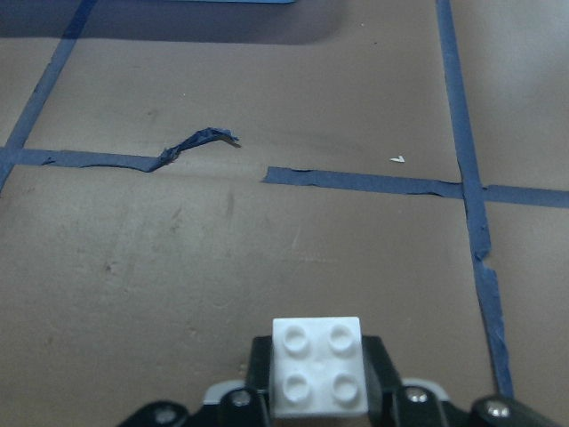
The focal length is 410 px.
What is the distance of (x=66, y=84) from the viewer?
241mm

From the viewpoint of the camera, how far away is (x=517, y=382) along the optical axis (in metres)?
0.16

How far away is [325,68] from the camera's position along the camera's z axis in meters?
0.25

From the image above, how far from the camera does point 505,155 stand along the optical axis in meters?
0.22

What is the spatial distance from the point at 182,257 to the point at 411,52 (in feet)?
0.61

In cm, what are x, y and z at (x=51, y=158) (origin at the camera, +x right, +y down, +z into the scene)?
(-12.5, -2.7, 21.5)

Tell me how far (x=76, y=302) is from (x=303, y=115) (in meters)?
0.15

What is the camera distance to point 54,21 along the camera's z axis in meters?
0.27

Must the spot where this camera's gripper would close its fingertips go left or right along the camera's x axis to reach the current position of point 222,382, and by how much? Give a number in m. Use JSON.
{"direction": "left", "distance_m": 0.038}

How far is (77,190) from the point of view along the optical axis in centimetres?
20.6

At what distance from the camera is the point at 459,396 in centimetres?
16.1

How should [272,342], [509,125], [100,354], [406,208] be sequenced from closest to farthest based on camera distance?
[272,342], [100,354], [406,208], [509,125]

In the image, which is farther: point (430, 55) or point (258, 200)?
point (430, 55)

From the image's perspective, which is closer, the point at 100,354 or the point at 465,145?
the point at 100,354

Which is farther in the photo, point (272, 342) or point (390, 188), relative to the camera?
point (390, 188)

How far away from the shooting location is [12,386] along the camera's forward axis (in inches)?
6.35

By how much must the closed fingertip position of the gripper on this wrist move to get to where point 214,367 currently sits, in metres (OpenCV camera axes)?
(-0.041, 0.003, 0.006)

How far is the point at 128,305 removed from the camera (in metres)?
0.18

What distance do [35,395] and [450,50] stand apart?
28.4cm

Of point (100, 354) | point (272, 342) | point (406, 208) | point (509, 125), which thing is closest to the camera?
point (272, 342)

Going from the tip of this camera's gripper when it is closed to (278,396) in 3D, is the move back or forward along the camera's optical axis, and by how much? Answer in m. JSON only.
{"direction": "back", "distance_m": 0.025}

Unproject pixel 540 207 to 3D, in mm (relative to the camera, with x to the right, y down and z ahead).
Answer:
(125, -1, 204)

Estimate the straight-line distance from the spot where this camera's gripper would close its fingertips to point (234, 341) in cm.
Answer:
3.6

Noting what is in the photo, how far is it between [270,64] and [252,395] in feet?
0.64

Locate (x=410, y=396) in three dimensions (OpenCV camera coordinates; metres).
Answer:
(0.033, 0.051, 0.112)

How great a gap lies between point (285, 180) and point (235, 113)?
53 mm

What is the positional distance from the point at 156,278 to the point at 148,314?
16mm
